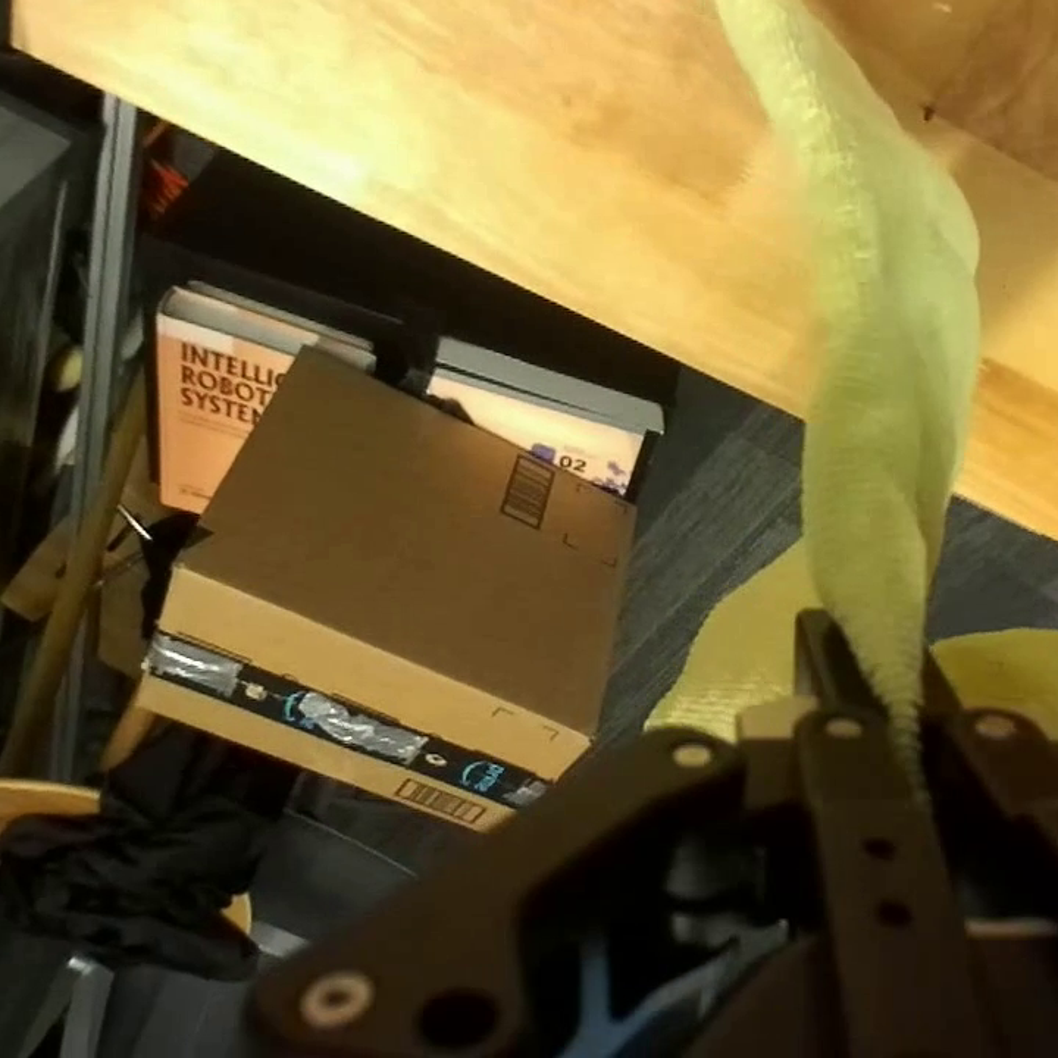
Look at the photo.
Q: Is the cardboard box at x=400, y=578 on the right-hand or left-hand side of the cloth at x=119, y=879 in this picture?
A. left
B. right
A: B
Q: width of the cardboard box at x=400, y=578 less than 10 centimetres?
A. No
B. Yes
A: A
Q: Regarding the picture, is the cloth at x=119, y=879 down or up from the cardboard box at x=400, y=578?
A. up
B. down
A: B
